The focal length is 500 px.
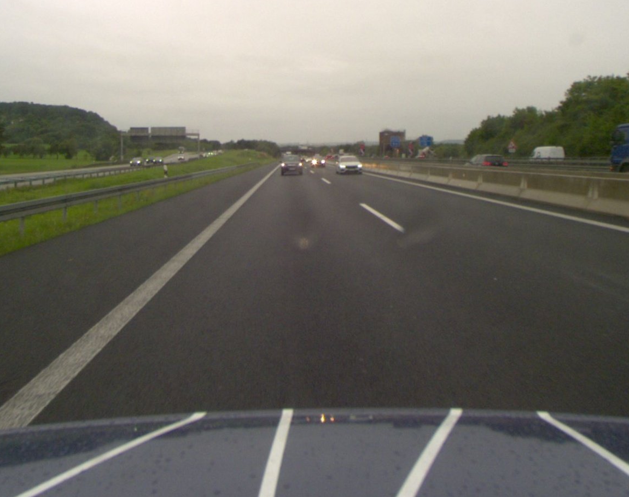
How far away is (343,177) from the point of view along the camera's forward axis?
33.9 meters

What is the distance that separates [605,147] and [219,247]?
75.4 meters

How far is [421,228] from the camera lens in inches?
443

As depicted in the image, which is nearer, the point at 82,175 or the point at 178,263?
the point at 178,263

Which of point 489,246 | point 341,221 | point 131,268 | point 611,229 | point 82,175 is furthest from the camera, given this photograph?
point 82,175

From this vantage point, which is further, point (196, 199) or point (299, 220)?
point (196, 199)

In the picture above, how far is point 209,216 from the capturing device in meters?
14.1

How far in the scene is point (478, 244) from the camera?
916 centimetres

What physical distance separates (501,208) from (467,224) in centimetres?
348

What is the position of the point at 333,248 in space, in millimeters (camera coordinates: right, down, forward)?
(312, -35, 8981)

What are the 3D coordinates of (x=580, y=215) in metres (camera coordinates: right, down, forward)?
(6.35, -0.86, 12.37)

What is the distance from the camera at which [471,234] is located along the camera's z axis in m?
10.0

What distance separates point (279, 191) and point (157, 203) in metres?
6.21

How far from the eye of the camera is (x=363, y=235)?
10.2 metres

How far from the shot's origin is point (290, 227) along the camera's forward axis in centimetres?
1150

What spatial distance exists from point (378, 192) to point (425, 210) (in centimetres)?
588

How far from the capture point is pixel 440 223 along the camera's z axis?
37.7 ft

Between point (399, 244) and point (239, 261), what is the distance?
2987 millimetres

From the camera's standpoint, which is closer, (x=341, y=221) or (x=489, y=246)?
(x=489, y=246)

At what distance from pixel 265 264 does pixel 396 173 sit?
26755mm

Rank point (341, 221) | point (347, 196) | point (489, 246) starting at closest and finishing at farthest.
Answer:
point (489, 246) < point (341, 221) < point (347, 196)

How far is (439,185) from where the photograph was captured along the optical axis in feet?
77.6

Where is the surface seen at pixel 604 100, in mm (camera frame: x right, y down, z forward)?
(43906, -22642, 75532)
